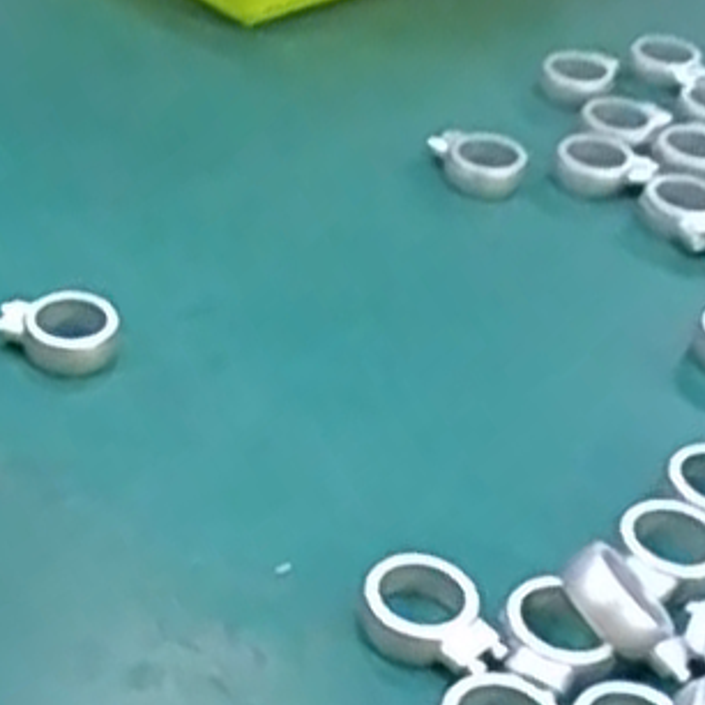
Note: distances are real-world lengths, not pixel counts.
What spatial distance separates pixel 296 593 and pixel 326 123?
22.9 cm

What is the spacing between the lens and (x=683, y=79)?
0.56 m

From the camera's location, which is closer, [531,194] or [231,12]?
[531,194]

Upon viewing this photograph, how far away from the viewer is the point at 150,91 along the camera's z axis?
0.53 metres

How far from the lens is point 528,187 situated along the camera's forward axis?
1.648 feet

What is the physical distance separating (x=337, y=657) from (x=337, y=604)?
16 mm

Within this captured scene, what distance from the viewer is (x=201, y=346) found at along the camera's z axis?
1.364 feet

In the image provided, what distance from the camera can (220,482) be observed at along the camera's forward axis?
370 mm

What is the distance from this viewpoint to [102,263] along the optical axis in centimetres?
43.9

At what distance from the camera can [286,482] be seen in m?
0.37

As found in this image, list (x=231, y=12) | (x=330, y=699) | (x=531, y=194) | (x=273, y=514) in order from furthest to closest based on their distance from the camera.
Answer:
(x=231, y=12), (x=531, y=194), (x=273, y=514), (x=330, y=699)

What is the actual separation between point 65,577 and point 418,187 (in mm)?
214

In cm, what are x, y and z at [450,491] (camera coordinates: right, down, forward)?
(2.4, 3.6, 38.1)

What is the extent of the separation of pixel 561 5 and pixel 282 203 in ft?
0.63

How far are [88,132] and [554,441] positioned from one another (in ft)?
0.66

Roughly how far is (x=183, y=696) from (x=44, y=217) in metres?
0.19

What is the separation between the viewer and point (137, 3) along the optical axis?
585mm

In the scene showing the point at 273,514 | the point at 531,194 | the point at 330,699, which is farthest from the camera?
the point at 531,194

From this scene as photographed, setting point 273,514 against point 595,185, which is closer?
point 273,514

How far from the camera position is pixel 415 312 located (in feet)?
1.45

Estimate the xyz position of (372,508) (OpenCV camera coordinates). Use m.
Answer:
(0.005, 0.039, 0.371)

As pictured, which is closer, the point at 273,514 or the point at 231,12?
the point at 273,514

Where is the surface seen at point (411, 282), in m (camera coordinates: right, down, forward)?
(0.017, -0.021, 0.455)
